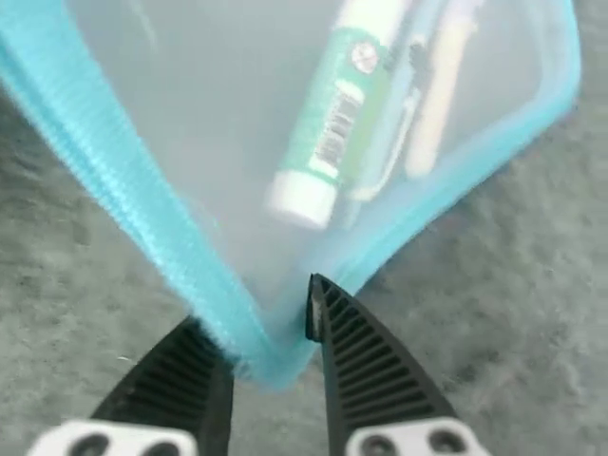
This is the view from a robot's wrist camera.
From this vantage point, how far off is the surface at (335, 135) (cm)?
roughly 15.9 centimetres
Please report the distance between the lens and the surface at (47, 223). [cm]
roughly 15.9 centimetres
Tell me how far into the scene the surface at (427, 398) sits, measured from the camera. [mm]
roughly 86 millimetres
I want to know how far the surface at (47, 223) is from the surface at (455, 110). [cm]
roughly 16.4 centimetres
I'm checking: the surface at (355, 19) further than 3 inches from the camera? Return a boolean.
true
